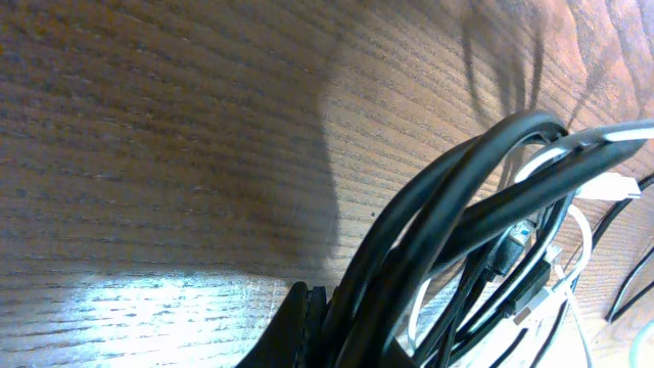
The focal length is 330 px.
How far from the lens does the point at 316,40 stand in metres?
0.08

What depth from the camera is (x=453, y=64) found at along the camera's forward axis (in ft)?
0.33

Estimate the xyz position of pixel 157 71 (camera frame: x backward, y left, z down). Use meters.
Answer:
(-0.063, 0.033, -0.022)

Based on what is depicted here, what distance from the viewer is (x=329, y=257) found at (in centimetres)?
10.9

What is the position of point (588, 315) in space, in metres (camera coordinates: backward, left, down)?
(-0.347, -0.273, 0.138)

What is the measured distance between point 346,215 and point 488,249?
0.251ft

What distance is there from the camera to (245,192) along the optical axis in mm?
84

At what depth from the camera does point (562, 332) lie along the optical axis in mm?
320

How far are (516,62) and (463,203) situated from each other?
3.09 inches

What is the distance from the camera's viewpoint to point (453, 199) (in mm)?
68

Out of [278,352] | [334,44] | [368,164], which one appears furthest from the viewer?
[368,164]

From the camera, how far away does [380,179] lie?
10.6cm

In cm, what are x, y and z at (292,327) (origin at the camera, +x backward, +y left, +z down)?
(-6.7, 0.7, 2.9)

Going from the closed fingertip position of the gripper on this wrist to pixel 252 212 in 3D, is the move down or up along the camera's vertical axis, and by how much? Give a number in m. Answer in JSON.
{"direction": "up", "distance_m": 0.027}

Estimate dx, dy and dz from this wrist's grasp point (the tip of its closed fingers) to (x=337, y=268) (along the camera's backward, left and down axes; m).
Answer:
(-0.018, -0.004, -0.005)

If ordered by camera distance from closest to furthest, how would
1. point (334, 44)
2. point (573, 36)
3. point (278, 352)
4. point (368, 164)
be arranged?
point (278, 352), point (334, 44), point (368, 164), point (573, 36)

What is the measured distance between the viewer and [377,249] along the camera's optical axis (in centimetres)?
7.5

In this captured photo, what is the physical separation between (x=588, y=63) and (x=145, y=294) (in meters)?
0.19

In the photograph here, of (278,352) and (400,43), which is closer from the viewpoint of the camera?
(278,352)

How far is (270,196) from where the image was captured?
0.09 m

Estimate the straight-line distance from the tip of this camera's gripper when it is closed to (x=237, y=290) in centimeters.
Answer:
2.6

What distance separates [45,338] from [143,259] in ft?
0.09

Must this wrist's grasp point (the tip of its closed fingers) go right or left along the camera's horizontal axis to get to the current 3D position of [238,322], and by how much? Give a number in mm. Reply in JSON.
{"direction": "left", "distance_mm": 27}

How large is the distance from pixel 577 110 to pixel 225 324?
17.5cm

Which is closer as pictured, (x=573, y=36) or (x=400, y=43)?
(x=400, y=43)

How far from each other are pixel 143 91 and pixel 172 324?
6.1cm

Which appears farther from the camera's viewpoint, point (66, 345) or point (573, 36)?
point (573, 36)
